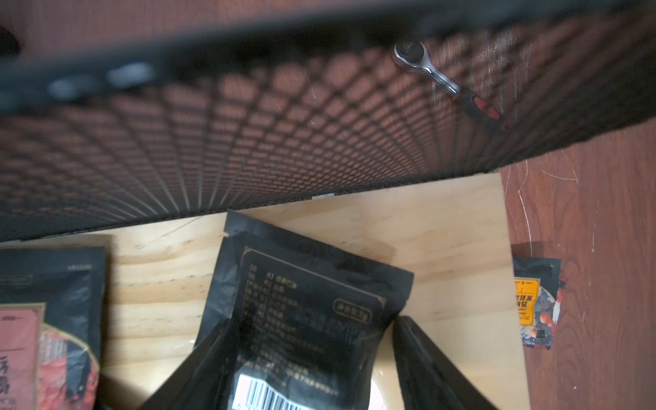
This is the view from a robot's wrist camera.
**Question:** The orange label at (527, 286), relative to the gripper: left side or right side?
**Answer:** right

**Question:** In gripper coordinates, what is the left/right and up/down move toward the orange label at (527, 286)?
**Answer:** right 8.8in / down 3.9in

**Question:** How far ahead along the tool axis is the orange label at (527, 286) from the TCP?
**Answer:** 4.9in

